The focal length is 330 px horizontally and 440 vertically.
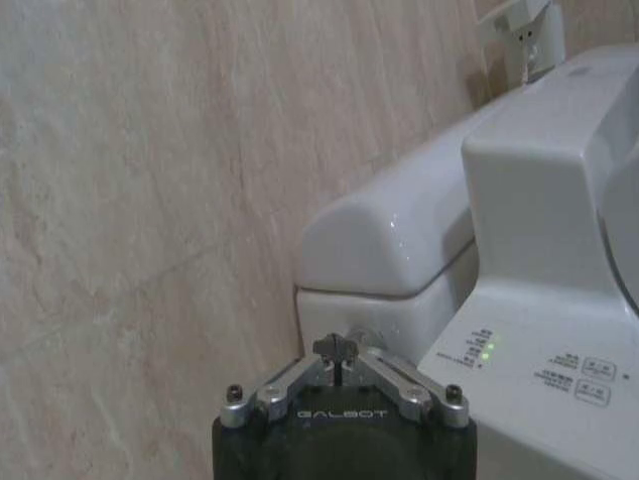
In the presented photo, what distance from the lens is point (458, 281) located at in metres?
0.278

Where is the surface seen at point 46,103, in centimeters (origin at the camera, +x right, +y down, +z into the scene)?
(-19.2, -7.2, 23.2)

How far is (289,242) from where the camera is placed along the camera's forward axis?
1.138ft

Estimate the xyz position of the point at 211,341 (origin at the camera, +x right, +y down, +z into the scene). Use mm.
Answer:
(-94, 66, 282)

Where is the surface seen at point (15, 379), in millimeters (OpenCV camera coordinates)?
(-192, 66, 206)

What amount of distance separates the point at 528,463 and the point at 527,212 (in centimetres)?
11.1

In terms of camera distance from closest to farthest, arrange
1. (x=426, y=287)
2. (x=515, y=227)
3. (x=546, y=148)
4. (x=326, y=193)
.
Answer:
(x=546, y=148), (x=515, y=227), (x=426, y=287), (x=326, y=193)

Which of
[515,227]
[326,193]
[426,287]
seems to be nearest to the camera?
[515,227]

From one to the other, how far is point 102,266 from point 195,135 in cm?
11.2

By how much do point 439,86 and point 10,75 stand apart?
557mm

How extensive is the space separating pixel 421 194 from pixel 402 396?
0.176 m

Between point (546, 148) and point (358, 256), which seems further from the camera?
point (358, 256)

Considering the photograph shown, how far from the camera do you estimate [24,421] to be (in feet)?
0.677

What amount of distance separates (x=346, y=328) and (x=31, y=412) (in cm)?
23.1

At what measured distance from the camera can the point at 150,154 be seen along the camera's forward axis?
0.270m

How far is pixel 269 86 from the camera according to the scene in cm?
35.1

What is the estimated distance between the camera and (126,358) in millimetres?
243

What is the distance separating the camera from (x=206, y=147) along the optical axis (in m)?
0.301

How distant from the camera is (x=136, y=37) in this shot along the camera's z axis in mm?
273

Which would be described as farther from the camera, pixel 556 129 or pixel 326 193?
pixel 326 193

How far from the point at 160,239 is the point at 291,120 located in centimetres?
17.1

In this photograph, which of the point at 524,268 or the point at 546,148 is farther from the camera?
the point at 524,268

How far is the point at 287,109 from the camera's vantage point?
1.191ft
